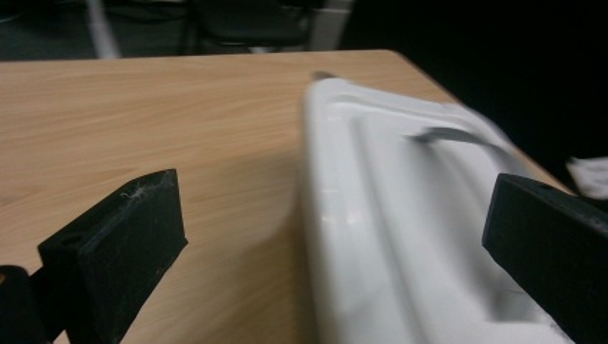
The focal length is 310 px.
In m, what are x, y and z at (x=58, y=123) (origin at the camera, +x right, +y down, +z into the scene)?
(-0.243, -0.047, 0.306)

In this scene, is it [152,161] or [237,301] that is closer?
[237,301]

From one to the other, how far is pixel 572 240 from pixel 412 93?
0.536m

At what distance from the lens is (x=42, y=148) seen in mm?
284

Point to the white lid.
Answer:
(402,215)

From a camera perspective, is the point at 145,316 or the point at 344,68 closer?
the point at 145,316

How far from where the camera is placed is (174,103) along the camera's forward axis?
0.372 metres

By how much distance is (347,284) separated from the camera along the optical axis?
0.139m

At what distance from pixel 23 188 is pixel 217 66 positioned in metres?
0.280

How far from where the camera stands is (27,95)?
32.2 cm

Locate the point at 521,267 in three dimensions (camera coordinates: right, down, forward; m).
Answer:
(0.055, 0.024, 0.077)

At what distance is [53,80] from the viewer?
0.345m

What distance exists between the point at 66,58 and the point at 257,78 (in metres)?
1.468

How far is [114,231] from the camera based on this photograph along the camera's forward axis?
0.061 meters

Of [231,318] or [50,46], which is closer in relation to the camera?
[231,318]

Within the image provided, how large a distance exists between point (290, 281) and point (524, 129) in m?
0.869

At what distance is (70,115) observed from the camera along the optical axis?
0.318 m

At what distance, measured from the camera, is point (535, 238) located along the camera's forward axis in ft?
0.243
